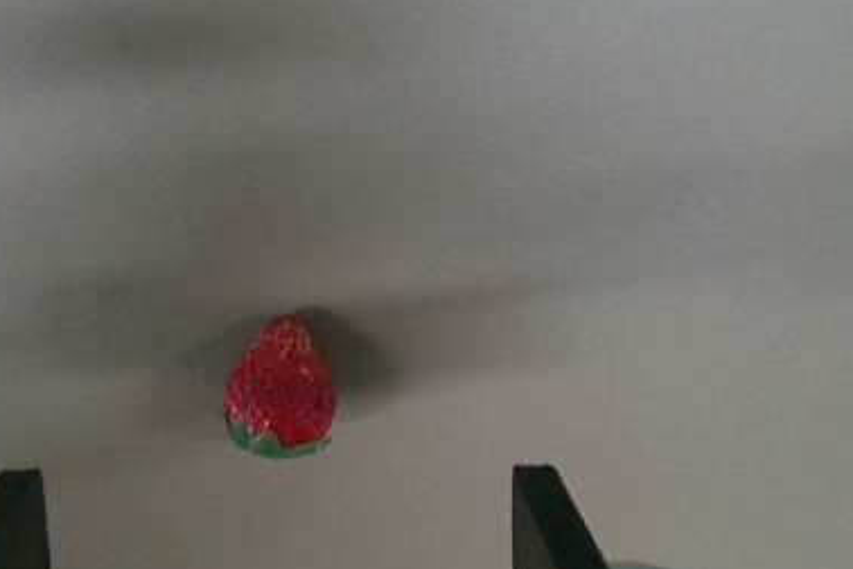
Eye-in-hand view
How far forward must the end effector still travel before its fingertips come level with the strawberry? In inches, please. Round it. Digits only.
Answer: 3
